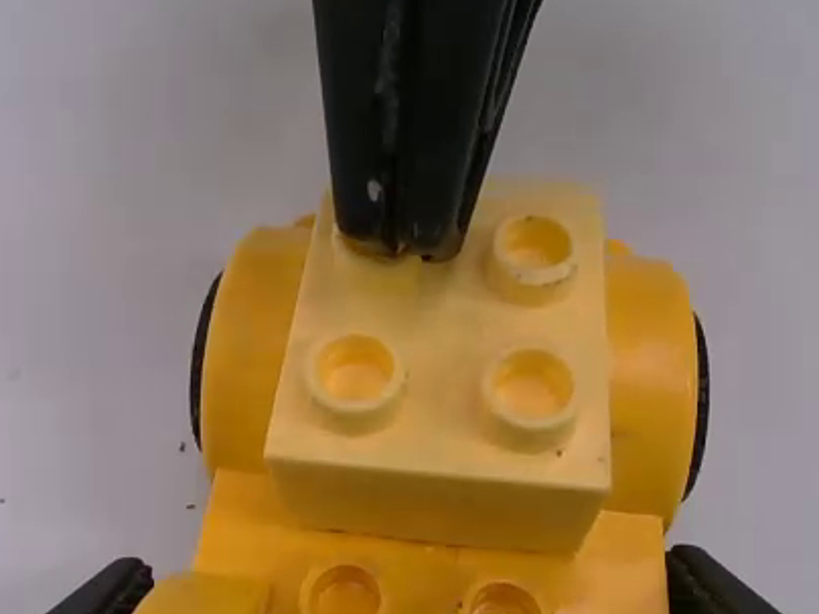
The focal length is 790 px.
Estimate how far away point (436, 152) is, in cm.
6.9
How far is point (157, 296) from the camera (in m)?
0.131
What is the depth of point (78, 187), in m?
0.144
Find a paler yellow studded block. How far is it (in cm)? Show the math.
Position in the image: (442, 436)
Endpoints: (286, 350), (608, 370)
Apparent size = sqrt((608 - 286)^2 + (370 - 350)^2) = 323 px
Real size ≈ 3.0 cm
Distance = focal length * real size / apparent size = 790 * 3.0 / 323 = 7.3 cm
